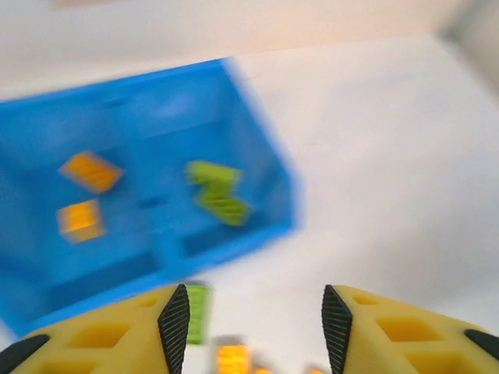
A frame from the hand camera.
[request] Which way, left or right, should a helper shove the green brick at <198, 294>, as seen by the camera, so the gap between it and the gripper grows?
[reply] left
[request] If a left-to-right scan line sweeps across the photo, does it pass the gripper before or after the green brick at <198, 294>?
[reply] after
